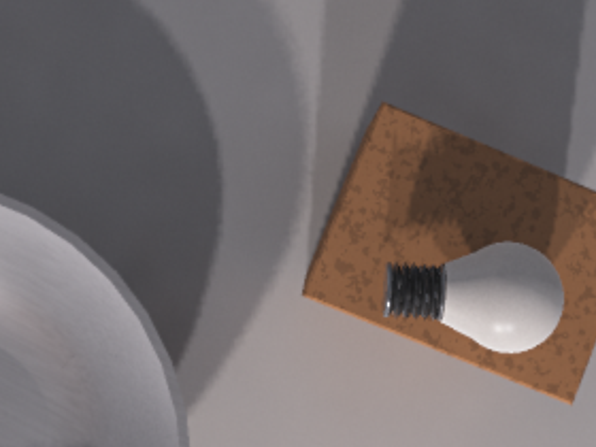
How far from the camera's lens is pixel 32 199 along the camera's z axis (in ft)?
1.083

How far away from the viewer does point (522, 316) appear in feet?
0.699

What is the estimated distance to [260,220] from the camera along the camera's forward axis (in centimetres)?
32.9

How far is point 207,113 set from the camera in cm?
32.8

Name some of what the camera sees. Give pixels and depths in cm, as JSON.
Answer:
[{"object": "bulb", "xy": [482, 294], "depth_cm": 21.6}, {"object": "box", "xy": [456, 213], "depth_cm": 23.9}]

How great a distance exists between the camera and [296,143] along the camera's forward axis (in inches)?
12.91
